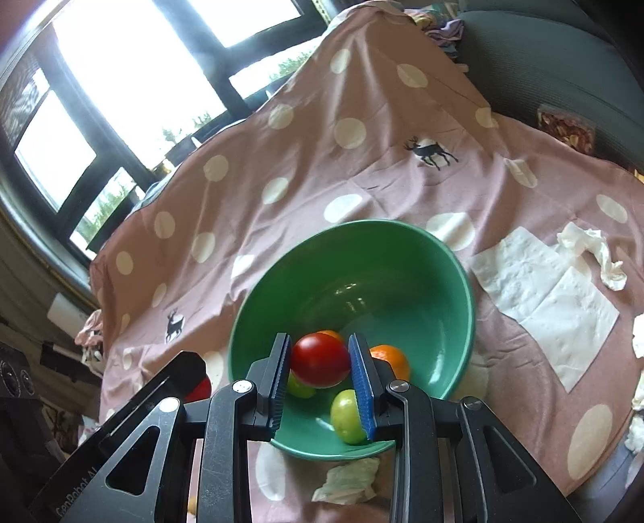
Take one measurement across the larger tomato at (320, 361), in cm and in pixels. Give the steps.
Real span ≈ 2.7 cm
Opposite edges: (320, 332), (320, 388)
Span in pixels = 388 - 332 = 56 px
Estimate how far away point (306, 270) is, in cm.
25.9
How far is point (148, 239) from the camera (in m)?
0.535
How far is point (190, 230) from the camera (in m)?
0.526
